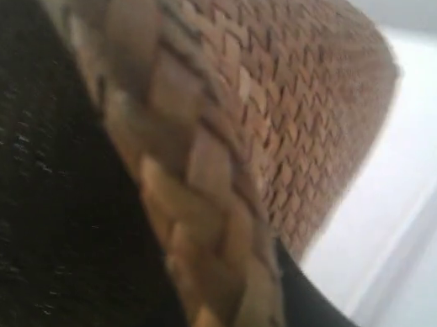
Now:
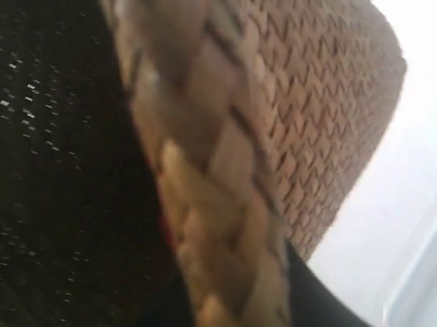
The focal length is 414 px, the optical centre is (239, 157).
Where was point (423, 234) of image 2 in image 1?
[375, 260]
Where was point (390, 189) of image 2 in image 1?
[344, 216]
